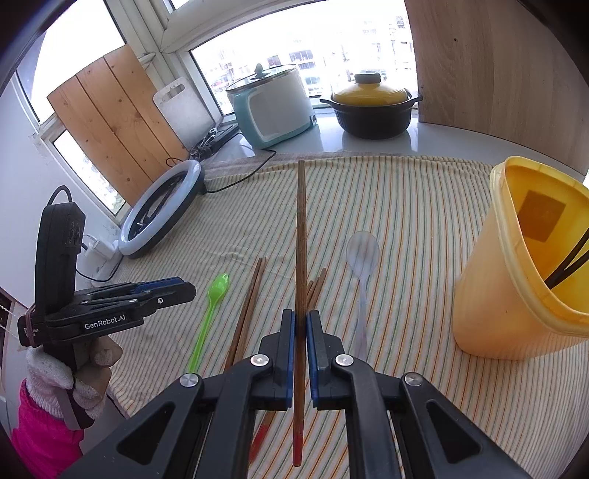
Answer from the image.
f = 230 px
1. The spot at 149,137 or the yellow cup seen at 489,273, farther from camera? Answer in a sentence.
Out of the spot at 149,137 and the yellow cup seen at 489,273, the one further from the camera is the spot at 149,137.
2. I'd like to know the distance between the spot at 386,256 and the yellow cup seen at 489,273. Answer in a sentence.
As the crow flies, the spot at 386,256 to the yellow cup seen at 489,273 is 13.6 cm.
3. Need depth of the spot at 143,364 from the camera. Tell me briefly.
The depth at the spot at 143,364 is 23.7 cm.
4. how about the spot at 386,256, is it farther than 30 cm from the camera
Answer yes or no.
No.
